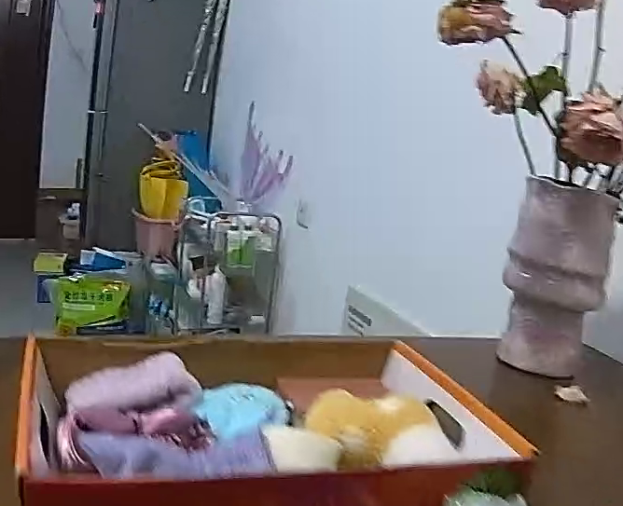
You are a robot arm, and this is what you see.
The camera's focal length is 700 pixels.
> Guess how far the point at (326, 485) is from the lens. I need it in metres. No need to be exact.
around 0.4 m
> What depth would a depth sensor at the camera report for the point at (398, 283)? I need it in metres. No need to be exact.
around 1.6 m
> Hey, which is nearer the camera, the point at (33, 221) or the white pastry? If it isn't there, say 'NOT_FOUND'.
NOT_FOUND
